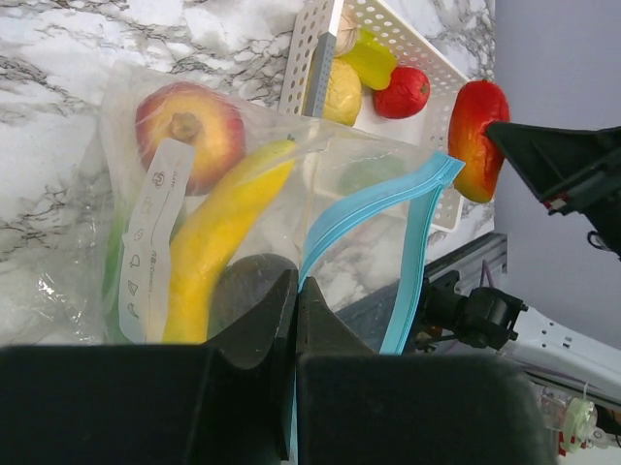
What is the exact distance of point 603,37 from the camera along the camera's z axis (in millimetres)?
625

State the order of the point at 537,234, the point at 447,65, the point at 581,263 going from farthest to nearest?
the point at 537,234 > the point at 581,263 > the point at 447,65

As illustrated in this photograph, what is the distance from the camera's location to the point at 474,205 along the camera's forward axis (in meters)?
0.745

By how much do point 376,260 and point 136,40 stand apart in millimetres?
397

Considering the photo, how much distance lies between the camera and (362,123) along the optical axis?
0.497 meters

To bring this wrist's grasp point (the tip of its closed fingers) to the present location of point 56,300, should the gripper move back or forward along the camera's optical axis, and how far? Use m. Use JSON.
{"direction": "forward", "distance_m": 0.149}

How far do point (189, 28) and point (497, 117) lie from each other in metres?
0.292

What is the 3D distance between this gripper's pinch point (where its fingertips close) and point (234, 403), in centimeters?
10.1

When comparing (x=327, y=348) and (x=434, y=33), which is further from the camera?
(x=434, y=33)

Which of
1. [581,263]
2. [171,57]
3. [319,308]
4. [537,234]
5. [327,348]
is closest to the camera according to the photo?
[327,348]

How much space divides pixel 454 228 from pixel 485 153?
19.5cm

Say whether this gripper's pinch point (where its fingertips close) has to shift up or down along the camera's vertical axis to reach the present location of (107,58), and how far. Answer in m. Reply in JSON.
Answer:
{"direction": "up", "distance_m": 0.162}

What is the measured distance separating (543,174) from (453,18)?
42.7cm

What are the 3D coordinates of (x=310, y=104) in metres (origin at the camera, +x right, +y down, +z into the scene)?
(-0.003, -0.120, 0.342)

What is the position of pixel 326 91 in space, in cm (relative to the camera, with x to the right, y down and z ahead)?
(1.2, -13.4, 34.8)

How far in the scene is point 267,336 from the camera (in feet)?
0.276

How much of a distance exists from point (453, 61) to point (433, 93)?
12.9 cm

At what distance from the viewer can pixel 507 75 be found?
0.741 m

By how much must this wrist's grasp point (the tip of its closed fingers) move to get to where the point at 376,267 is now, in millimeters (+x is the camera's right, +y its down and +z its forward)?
(101, 27, 413)

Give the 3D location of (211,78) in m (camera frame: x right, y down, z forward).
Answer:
(-0.097, -0.151, 0.360)

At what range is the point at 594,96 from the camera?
653mm

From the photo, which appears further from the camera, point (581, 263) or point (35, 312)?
point (581, 263)

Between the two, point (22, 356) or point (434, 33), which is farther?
point (434, 33)

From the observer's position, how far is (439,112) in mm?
571

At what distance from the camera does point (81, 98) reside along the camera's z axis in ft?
0.960

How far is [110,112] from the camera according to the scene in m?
0.299

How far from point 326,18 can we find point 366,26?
0.267 feet
